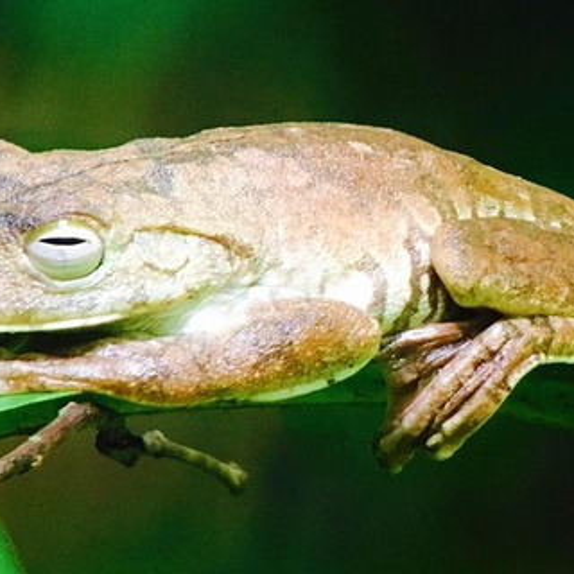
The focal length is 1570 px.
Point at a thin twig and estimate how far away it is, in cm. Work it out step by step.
Location: (164, 449)
Edges: (97, 433), (246, 478)
Span in the image = sqrt((246 - 97)^2 + (478 - 433)^2) = 156 px
Physical span ≈ 1.5 cm
Depth = focal length * physical span / span in the image = 1570 * 1.5 / 156 = 15.1 cm
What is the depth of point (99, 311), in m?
0.146
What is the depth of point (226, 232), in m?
0.155
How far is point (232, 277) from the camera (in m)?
0.155
